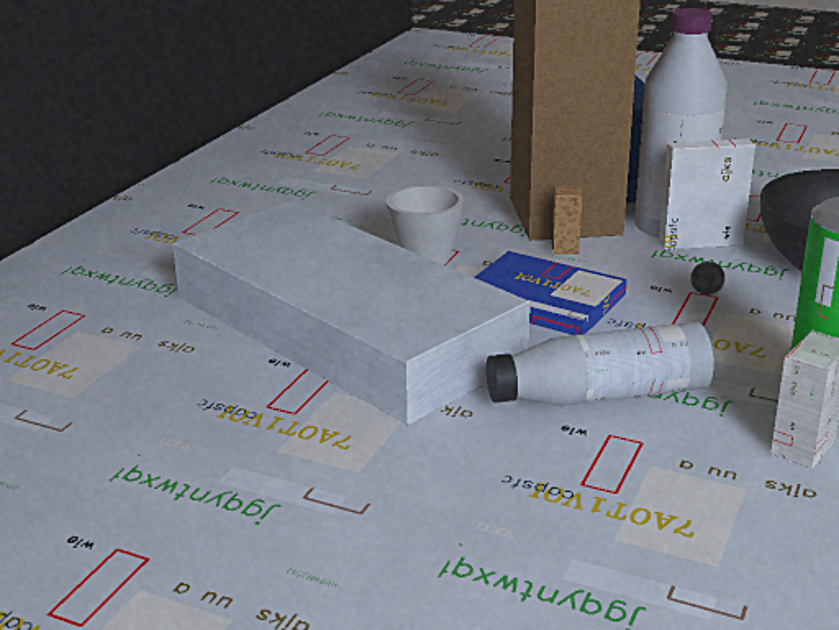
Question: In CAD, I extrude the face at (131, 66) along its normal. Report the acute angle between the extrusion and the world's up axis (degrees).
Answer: 90 deg

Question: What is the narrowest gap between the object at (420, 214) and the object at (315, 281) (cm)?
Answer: 3.5 centimeters

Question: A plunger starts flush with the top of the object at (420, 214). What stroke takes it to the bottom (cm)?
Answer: 4.5 centimeters

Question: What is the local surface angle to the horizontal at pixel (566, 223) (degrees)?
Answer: 90 deg

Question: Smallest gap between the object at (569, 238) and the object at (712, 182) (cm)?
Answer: 6.7 centimeters

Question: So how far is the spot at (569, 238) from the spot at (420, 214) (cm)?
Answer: 12.9 centimeters

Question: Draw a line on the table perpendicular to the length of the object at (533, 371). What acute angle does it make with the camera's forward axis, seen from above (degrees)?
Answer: 11 deg

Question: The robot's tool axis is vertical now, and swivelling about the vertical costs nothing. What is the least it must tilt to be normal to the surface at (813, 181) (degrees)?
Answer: 81 deg

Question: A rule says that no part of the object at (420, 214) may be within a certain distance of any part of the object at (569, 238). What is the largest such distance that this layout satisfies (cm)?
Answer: 7.2 centimeters

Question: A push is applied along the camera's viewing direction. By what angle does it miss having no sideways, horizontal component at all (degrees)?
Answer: 62 deg

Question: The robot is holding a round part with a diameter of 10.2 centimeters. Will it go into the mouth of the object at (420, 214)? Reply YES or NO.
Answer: NO

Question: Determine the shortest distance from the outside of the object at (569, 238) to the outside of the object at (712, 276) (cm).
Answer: 9.9 centimeters

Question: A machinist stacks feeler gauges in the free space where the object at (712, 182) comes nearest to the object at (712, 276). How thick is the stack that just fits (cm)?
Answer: 6.5 centimeters

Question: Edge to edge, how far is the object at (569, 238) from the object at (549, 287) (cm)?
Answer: 3.7 centimeters

